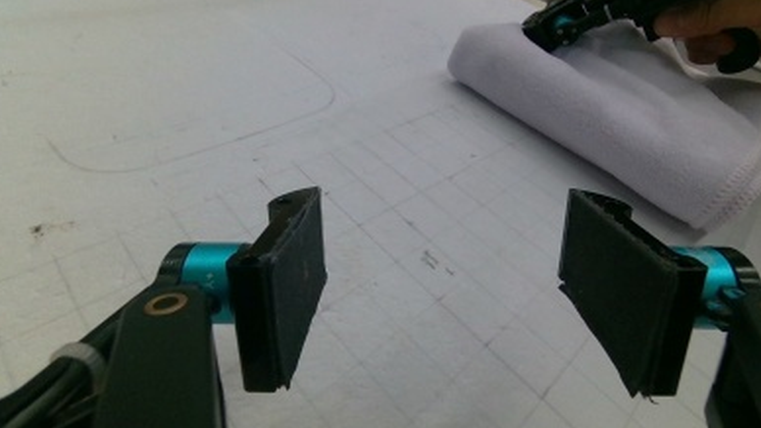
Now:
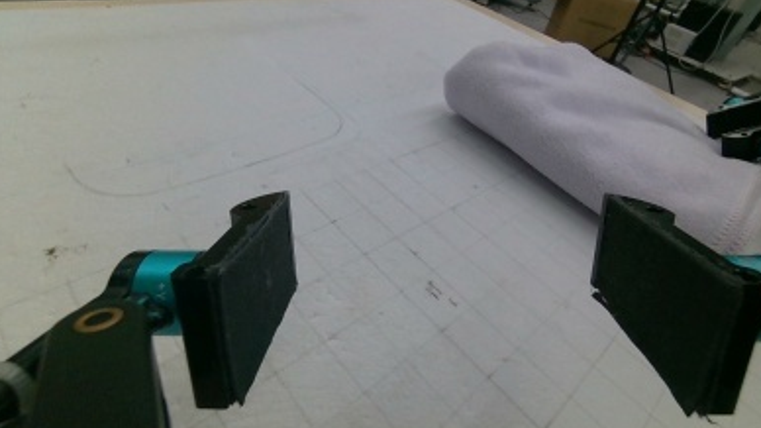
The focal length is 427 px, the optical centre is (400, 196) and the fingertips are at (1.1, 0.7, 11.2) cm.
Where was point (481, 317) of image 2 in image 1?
[478, 285]
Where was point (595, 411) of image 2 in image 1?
[594, 376]
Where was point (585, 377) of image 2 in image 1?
[585, 343]
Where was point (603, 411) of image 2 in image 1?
[602, 376]
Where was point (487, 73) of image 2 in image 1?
[493, 47]
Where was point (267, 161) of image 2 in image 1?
[258, 135]
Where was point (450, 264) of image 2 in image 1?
[446, 233]
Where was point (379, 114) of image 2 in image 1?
[373, 85]
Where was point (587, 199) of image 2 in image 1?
[599, 160]
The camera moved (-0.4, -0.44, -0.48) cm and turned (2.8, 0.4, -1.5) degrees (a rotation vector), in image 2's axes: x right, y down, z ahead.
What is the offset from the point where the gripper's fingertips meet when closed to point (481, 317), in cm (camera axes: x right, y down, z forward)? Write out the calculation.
In image 1: (478, 285)
Lens distortion: small
Without the rotation = (478, 285) rotated by (-2.8, -0.4, 1.5) degrees = (473, 309)
Disparity in x = 473 - 481 = -8 px, too small to triangulate
Depth by eye ≈ 17.2 cm
Right of the camera = (x - centre x) × depth / focal length = (481 - 400) × 17.2 / 427 = 3.3 cm
Down from the camera = (y - centre y) × depth / focal length = (317 - 196) × 17.2 / 427 = 4.9 cm
From the fingertips = (right, down, depth) - fingertips = (3.3, 4.9, 17.2) - (1.1, 0.7, 11.2) = (2.2, 4.2, 6.0) cm
If I closed now, would that point be between the fingertips? no
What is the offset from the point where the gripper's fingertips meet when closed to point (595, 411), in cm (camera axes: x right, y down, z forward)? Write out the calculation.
In image 1: (594, 376)
Lens distortion: small
Without the rotation = (594, 376) rotated by (-2.8, -0.4, 1.5) degrees = (590, 406)
Disparity in x = 590 - 595 = -5 px, too small to triangulate
Depth by eye ≈ 15.1 cm
Right of the camera = (x - centre x) × depth / focal length = (595 - 400) × 15.1 / 427 = 6.9 cm
Down from the camera = (y - centre y) × depth / focal length = (411 - 196) × 15.1 / 427 = 7.6 cm
From the fingertips = (right, down, depth) - fingertips = (6.9, 7.6, 15.1) - (1.1, 0.7, 11.2) = (5.8, 6.9, 3.9) cm
If I closed now, would that point be between the fingertips? no
